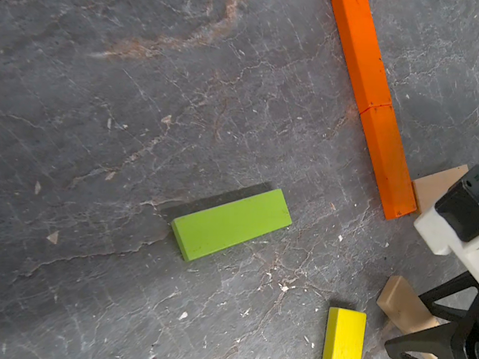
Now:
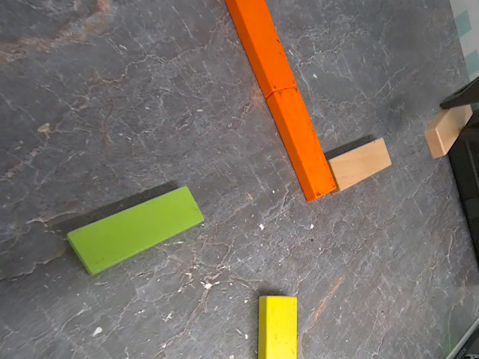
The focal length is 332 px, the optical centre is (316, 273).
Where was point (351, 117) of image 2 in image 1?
[437, 140]
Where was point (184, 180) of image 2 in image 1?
[277, 183]
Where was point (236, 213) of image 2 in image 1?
[318, 221]
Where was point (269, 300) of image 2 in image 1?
[340, 313]
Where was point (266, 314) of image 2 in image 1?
[336, 326]
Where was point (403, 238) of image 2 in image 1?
hidden
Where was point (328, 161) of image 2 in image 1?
[412, 181]
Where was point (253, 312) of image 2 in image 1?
[322, 322]
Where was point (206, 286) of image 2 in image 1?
[283, 288]
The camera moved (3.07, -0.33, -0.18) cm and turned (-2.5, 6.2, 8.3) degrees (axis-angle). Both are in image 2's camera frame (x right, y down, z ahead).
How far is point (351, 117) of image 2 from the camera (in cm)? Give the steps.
Match in image 1: (437, 140)
Lens distortion: small, but non-square pixels can throw off triangulation
Estimated depth ≈ 35.3 cm
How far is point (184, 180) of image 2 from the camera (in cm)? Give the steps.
Match in image 1: (277, 183)
Lens distortion: small, but non-square pixels can throw off triangulation
Estimated depth ≈ 23.5 cm
